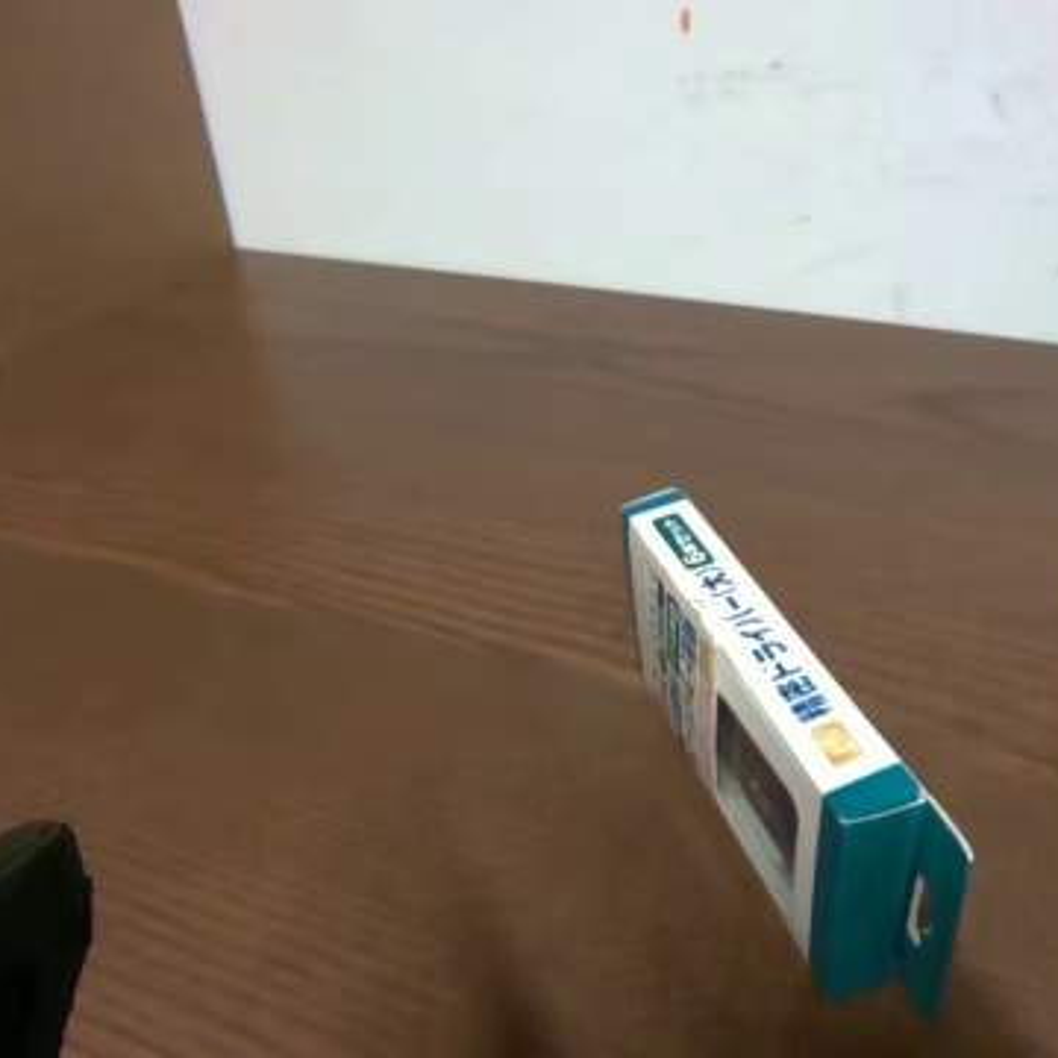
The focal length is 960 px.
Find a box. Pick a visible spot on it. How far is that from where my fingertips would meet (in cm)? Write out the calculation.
Where the fingertips would meet: pixel (619, 868), depth ≈ 9.5 cm
Box: pixel (847, 836), depth ≈ 20.6 cm
Ahead = object depth − fingertip depth = 20.6 − 9.5 = 11.1 cm
Right of the fingertips ≈ 4.8 cm
Down from the fingertips ≈ 3.2 cm
Straight-line distance = √(ahead² + right² + down²) = √(11.1² + 4.8² + 3.2²) = 12.5 cm
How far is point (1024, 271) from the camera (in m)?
0.559
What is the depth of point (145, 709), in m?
0.338
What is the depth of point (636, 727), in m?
0.329
